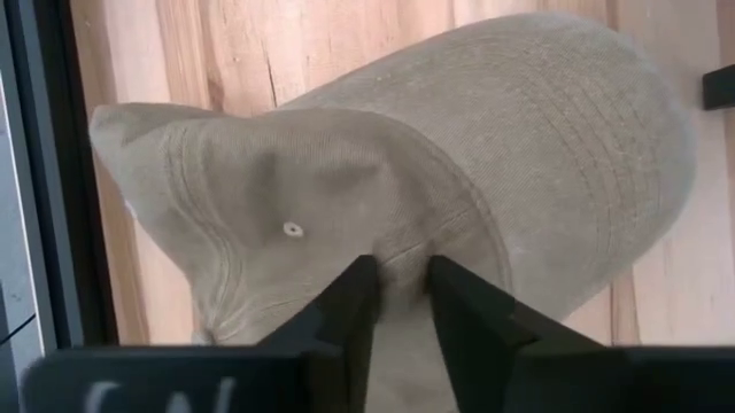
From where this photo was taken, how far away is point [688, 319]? ~16.9 cm
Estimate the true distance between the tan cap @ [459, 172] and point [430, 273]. ~3.6 cm
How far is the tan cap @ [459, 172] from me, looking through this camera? ~12.2 cm
